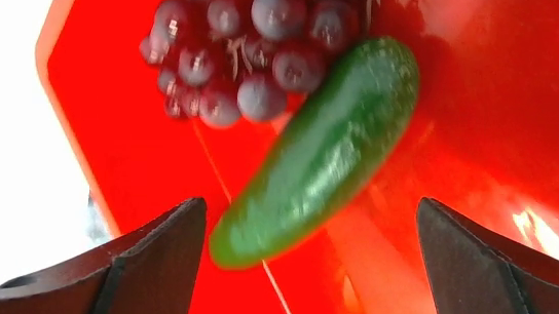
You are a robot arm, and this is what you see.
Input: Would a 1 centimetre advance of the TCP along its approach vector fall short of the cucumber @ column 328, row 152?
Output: Yes
